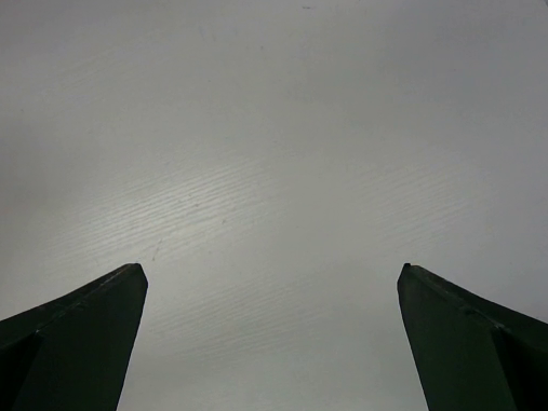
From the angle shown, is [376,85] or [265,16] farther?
[265,16]

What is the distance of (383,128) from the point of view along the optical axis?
35.9cm

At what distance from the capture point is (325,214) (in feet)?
1.18

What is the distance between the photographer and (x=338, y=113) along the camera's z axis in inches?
14.47

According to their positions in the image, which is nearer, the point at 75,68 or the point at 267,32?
the point at 267,32

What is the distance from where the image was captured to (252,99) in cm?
38.4

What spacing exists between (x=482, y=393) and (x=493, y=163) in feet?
0.96

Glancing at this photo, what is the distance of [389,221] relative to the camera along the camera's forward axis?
35.1 centimetres

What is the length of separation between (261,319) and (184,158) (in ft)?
0.53

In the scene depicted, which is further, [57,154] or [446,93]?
[57,154]

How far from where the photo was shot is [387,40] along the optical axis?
14.43 inches

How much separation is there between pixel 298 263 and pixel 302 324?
0.05m

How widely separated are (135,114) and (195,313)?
0.20m

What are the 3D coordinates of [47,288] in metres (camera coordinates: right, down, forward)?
(-0.219, 0.080, 0.403)

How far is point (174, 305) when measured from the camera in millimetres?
378

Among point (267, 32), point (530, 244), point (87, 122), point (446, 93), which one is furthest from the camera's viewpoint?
point (87, 122)

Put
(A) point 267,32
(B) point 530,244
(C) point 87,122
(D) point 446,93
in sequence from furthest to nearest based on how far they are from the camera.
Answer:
(C) point 87,122 > (A) point 267,32 > (D) point 446,93 > (B) point 530,244

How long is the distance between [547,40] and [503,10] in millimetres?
43

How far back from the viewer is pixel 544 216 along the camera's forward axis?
1.080 feet

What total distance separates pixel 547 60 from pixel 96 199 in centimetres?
40.7

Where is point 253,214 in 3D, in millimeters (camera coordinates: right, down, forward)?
(-18, 8, 373)

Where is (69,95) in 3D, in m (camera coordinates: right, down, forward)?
(-0.204, -0.110, 0.421)

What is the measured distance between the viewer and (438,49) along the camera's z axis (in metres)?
0.36
